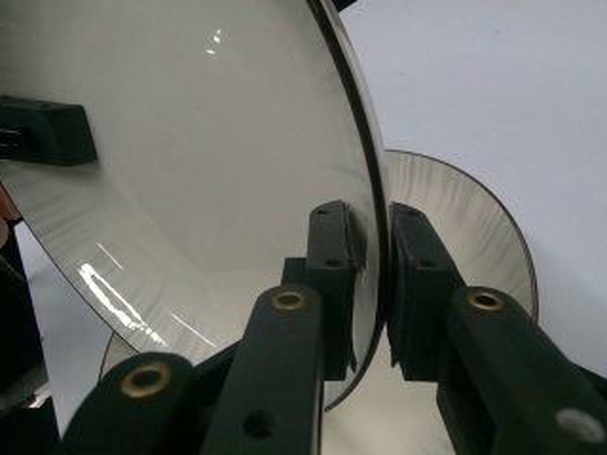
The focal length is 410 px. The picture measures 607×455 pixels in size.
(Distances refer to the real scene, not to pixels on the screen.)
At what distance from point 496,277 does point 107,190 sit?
164mm

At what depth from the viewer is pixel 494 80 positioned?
293 millimetres

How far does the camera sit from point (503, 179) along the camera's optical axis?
22.1cm

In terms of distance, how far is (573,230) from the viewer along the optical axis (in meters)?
0.18

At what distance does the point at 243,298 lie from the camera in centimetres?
16.8

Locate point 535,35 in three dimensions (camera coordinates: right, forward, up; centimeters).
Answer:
(18.7, 31.7, 15.5)

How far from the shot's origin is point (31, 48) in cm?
16.0

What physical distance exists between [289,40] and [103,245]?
138 mm

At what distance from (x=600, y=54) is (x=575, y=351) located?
0.23 meters

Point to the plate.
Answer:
(194, 143)

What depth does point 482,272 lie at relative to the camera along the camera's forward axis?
0.15 meters

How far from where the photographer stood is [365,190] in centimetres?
9.8

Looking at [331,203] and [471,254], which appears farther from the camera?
[471,254]

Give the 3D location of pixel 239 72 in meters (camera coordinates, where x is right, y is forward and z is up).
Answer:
(-0.017, 0.115, 0.043)

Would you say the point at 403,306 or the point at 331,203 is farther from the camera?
the point at 331,203

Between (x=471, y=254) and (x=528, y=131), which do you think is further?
(x=528, y=131)

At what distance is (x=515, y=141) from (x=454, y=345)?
0.21m

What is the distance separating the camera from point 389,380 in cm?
15.9
